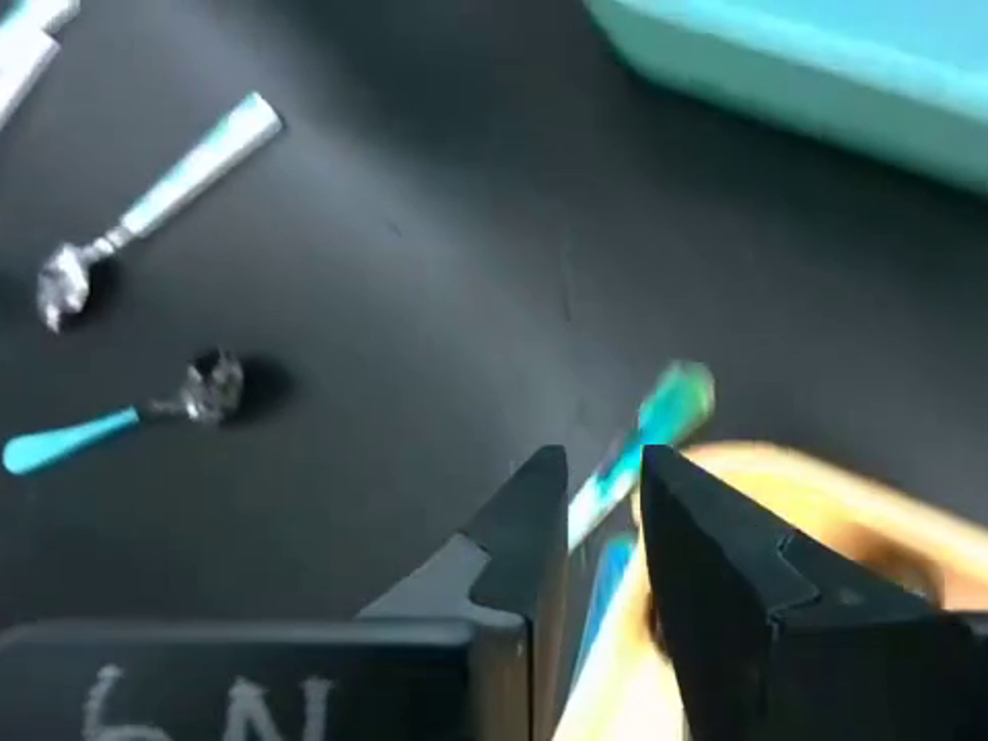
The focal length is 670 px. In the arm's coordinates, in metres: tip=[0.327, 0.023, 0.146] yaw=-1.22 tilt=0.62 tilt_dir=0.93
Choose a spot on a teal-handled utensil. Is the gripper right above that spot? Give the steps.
Teal-handled utensil: at (624, 484)
Going straight down, the gripper lands at: (731, 468)
Gap right in the picture ≈ -0.040 m
Gap up in the picture ≈ -0.007 m
Picture right, in the arm's axes = (cos(yaw), sin(yaw)) = (cos(-1.22), sin(-1.22)) = (0.344, -0.939)
Picture up, in the arm's axes = (-sin(yaw), cos(yaw)) = (0.939, 0.344)
Move = gap right * picture right + gap up * picture up = -0.040 * (0.344, -0.939) + (-0.007) * (0.939, 0.344) = (-0.020, 0.035) m
Target = tip + move = (0.327, 0.023) + (-0.020, 0.035) = (0.307, 0.058) m
Distance to move = sqrt((-0.020)^2 + 0.035^2) = 0.040 m
Lined up (within 0.02 m)? 0.040 >= 0.02, so no
